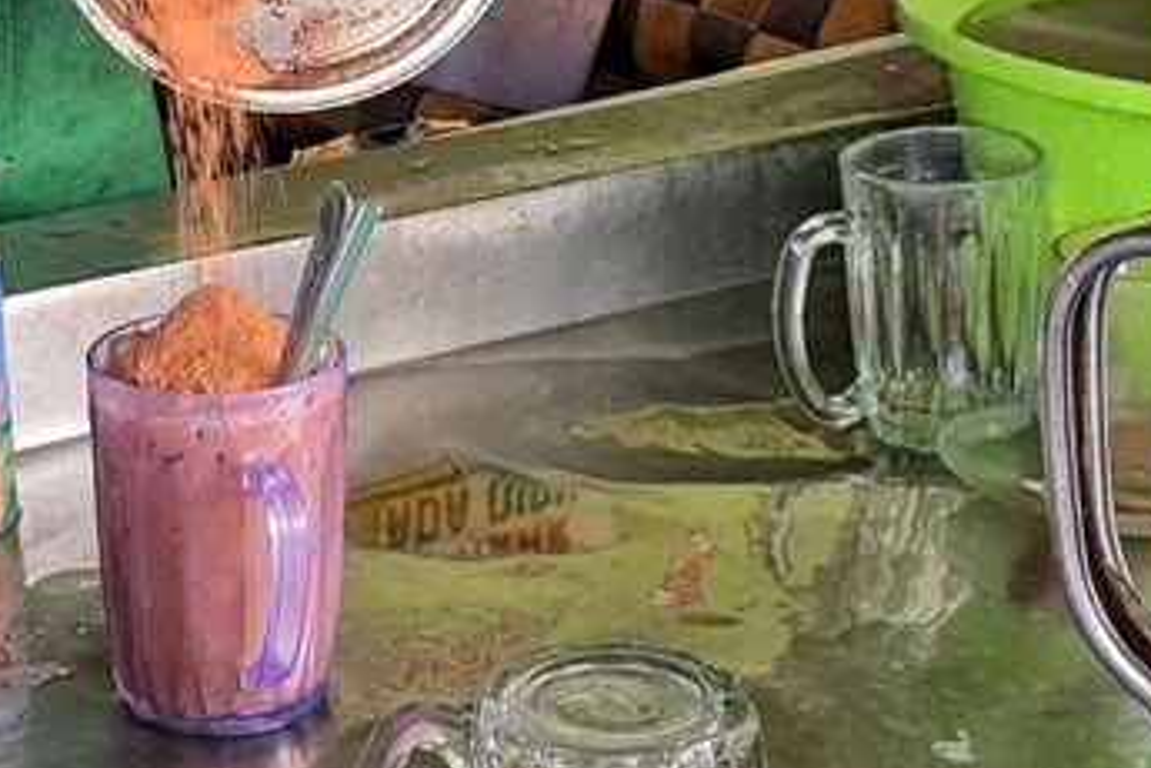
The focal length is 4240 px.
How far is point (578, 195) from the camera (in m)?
1.588
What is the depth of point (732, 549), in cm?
140.2
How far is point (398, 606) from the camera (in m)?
1.365
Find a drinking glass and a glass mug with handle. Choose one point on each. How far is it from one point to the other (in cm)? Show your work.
Drinking glass: at (218, 545), depth ≈ 126.5 cm
Glass mug with handle: at (925, 282), depth ≈ 146.4 cm
Gap across the image ≈ 25.7 cm
Depth gap = 146.4 - 126.5 = 19.9 cm
Total distance = √(gap across the image² + depth gap²) = √(25.7² + 19.9²) = 32.5 cm
